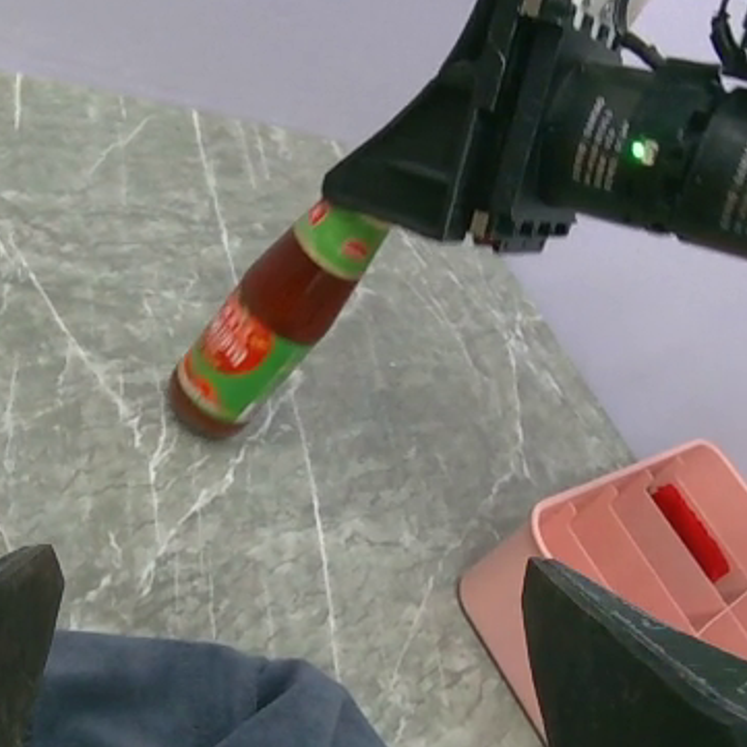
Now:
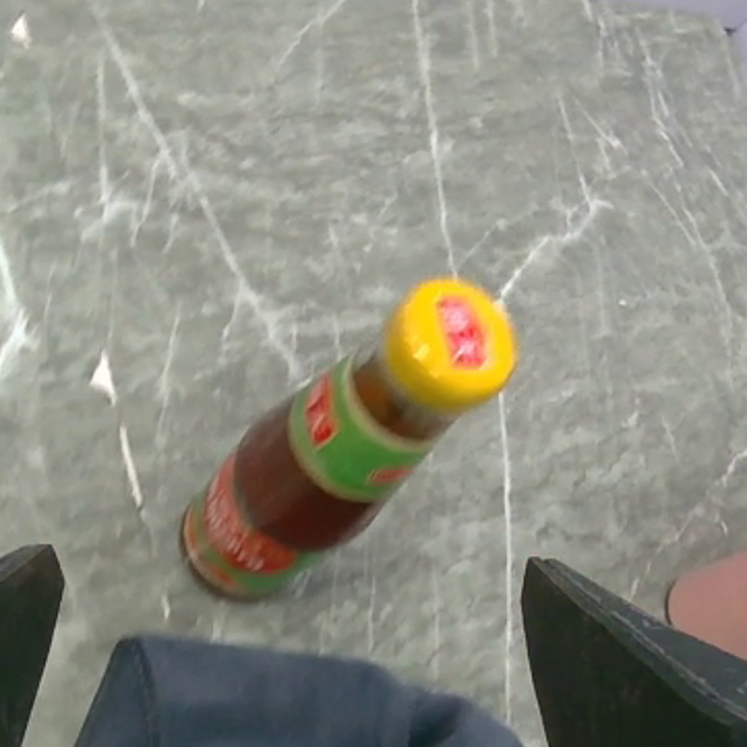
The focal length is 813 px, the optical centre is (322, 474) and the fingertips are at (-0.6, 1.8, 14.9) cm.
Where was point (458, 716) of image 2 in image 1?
[297, 673]
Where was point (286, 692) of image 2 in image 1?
[143, 666]
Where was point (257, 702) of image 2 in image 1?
[118, 676]
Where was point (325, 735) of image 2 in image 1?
[183, 705]
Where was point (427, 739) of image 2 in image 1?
[272, 695]
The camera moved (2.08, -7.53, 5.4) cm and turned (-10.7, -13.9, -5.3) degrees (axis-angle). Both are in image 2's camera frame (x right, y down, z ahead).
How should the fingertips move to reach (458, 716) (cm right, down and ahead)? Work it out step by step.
Match in image 1: (297, 673)
Lens distortion: small
Without the rotation = (297, 673) rotated by (10.7, 13.9, 5.3) degrees = (484, 525)
Parallax in y = 525 − 716 = -191 px
Pixels from centre = 525 − 474 = 51 px
Depth = (focal length × move down − pixels from centre × move ahead) ÷ parallax = (813 × (-7.53) − 51 × 5.4) ÷ (-191) = (-6121.89 − 275.4) ÷ (-191) = -6397.29 ÷ (-191) = 33.5 cm
Right of the camera = (x − centre x) × depth ÷ focal length = (458 − 322) × 33.5 ÷ 813 = 5.6 cm
Down from the camera = (y − centre y) × depth ÷ focal length = (716 − 474) × 33.5 ÷ 813 = 10.0 cm
Offset = (right, down, depth) − fingertips = (5.6, 10.0, 33.5) − (-0.6, 1.8, 14.9) = (6.2, 8.2, 18.6) cm
Would the fingertips close on that exact spot? no
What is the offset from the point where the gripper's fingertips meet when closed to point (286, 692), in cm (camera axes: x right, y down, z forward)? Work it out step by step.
Match in image 1: (143, 666)
Lens distortion: small
Without the rotation = (143, 666) rotated by (10.7, 13.9, 5.3) degrees = (336, 500)
Parallax in y = 500 − 692 = -192 px
Pixels from centre = 500 − 474 = 26 px
Depth = (focal length × move down − pixels from centre × move ahead) ÷ parallax = (813 × (-7.53) − 26 × 5.4) ÷ (-192) = (-6121.89 − 140.4) ÷ (-192) = -6262.29 ÷ (-192) = 32.6 cm
Right of the camera = (x − centre x) × depth ÷ focal length = (286 − 322) × 32.6 ÷ 813 = -1.4 cm
Down from the camera = (y − centre y) × depth ÷ focal length = (692 − 474) × 32.6 ÷ 813 = 8.7 cm
Offset = (right, down, depth) − fingertips = (-1.4, 8.7, 32.6) − (-0.6, 1.8, 14.9) = (-0.8, 6.9, 17.7) cm
Would the fingertips close on that exact spot? no
